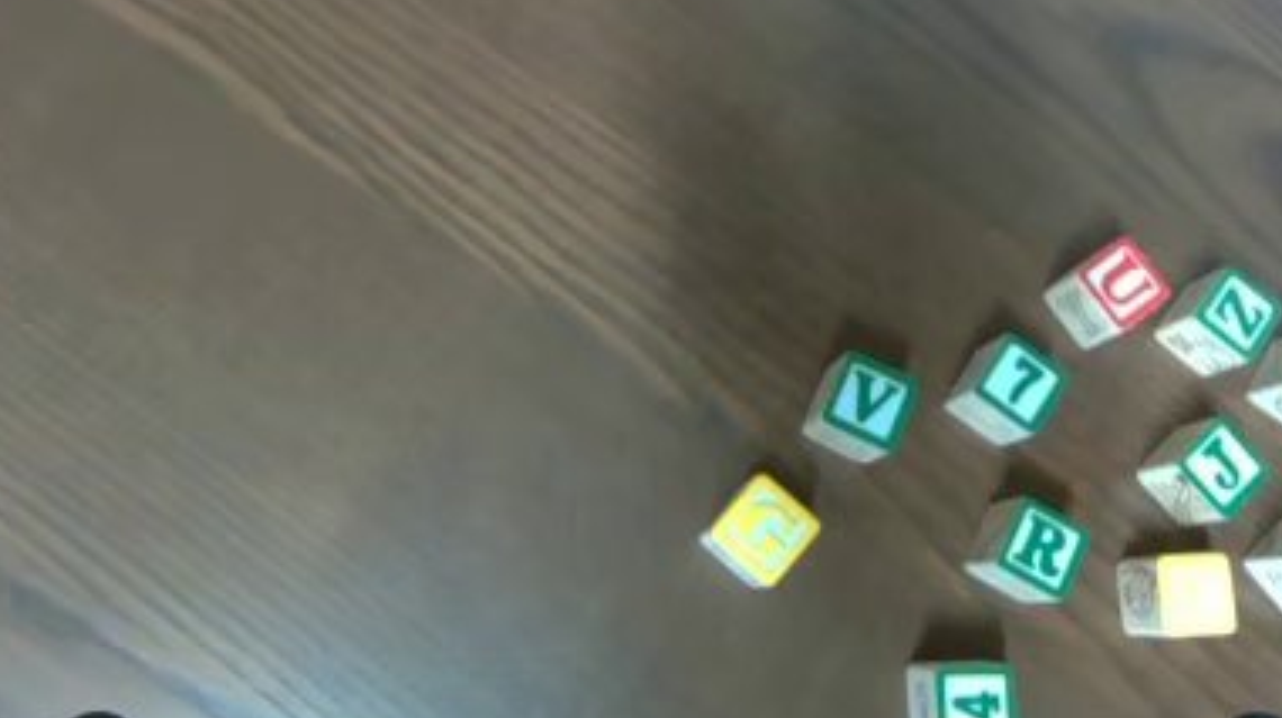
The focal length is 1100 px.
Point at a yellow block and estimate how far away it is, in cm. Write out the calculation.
Pixel: (767, 527)
Edge pixels: (734, 567), (792, 497)
Size in pixels = sqrt((792 - 734)^2 + (567 - 497)^2) = 91 px
Physical size ≈ 3.3 cm
Depth = focal length * physical size / size in pixels = 1100 * 3.3 / 91 = 39.9 cm
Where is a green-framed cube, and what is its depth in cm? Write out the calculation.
Pixel: (963, 696)
Edge pixels: (909, 707), (1017, 707)
Size in pixels = 1017 - 909 = 108 px
Physical size ≈ 3.8 cm
Depth = focal length * physical size / size in pixels = 1100 * 3.8 / 108 = 38.7 cm
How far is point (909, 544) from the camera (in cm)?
43.2
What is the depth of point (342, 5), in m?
0.45
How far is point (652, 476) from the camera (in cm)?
42.4
